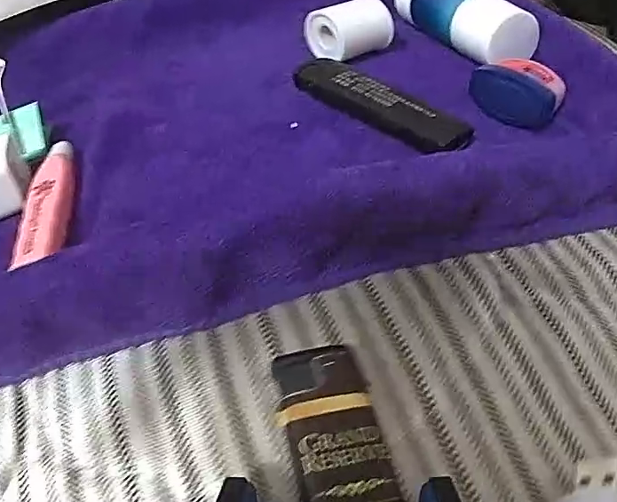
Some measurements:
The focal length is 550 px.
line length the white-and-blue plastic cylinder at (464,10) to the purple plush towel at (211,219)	180 millimetres
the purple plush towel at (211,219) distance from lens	133 millimetres
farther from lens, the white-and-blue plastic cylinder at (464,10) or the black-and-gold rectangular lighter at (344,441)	the white-and-blue plastic cylinder
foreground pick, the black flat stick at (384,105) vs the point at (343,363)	the point at (343,363)
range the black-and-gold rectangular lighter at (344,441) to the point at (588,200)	112 millimetres
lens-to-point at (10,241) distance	182 millimetres
